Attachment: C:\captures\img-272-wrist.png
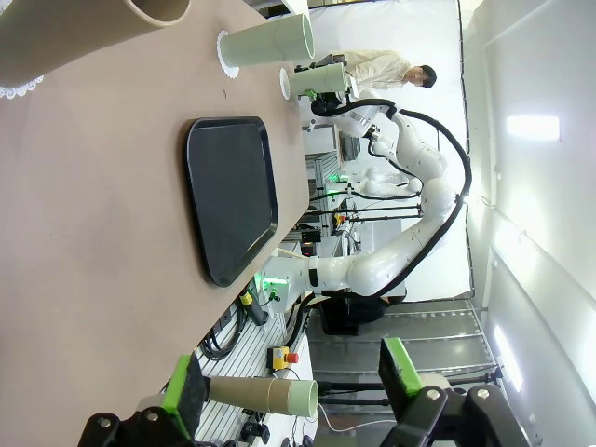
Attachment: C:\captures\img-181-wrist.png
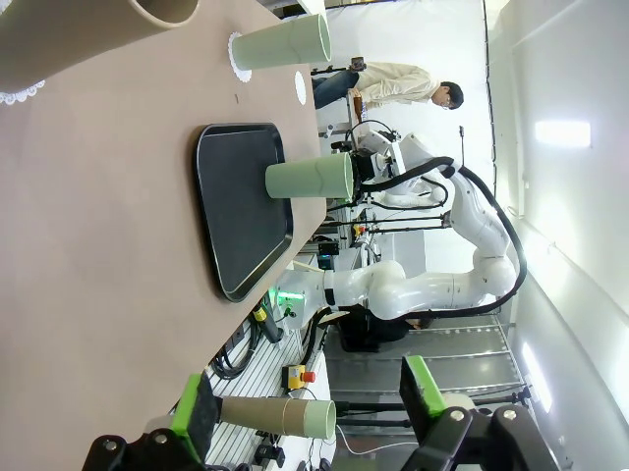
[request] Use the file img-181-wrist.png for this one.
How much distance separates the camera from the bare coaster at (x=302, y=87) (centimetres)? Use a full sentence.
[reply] The bare coaster at (x=302, y=87) sits 96cm from the camera.
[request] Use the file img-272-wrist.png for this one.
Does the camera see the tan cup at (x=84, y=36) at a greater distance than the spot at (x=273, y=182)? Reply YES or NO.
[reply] NO.
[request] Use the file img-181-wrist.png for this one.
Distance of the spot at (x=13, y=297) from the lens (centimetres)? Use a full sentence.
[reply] The camera sees the spot at (x=13, y=297) at a depth of 19cm.
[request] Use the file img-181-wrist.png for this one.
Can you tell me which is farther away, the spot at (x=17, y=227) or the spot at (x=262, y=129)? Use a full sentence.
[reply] Comparing how far the spot at (x=17, y=227) and the spot at (x=262, y=129) are from the camera, the farther is the spot at (x=262, y=129).
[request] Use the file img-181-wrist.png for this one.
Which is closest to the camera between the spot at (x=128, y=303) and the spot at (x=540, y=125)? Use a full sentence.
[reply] Of the spot at (x=128, y=303) and the spot at (x=540, y=125), the shallower in depth is the spot at (x=128, y=303).
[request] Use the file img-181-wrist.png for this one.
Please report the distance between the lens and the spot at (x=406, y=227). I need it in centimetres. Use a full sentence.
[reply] Measured from the camera, the spot at (x=406, y=227) is 278cm away.
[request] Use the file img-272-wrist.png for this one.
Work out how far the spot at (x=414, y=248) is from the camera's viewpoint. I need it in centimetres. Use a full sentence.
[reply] From where the picture was taken, the spot at (x=414, y=248) is about 97cm away.
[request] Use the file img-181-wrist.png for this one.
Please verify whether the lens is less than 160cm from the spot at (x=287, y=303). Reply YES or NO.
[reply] YES.
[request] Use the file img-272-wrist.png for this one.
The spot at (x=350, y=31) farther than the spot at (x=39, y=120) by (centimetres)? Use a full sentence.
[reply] Relative to the camera, the spot at (x=350, y=31) is deeper than the spot at (x=39, y=120) by 284cm.
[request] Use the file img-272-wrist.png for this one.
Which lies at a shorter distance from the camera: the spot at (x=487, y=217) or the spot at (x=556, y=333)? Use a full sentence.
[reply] Between the spot at (x=487, y=217) and the spot at (x=556, y=333), the one that comes first in depth is the spot at (x=556, y=333).
